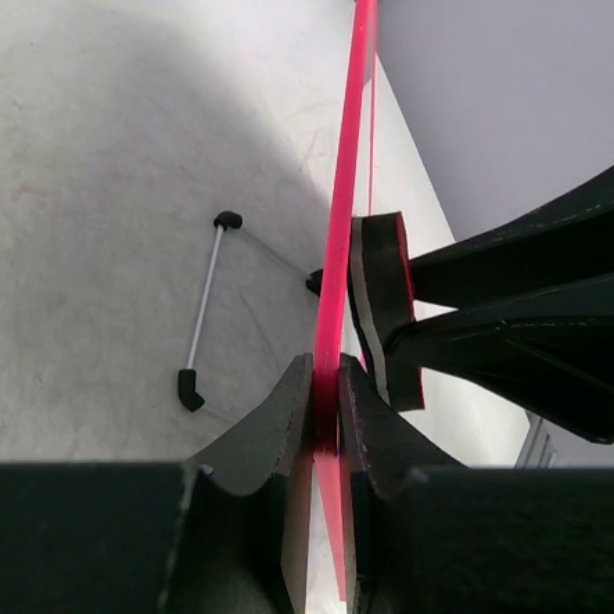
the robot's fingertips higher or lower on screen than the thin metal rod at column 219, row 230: Lower
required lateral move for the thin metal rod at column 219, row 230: Left
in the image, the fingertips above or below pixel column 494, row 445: Above
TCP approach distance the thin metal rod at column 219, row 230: 210mm
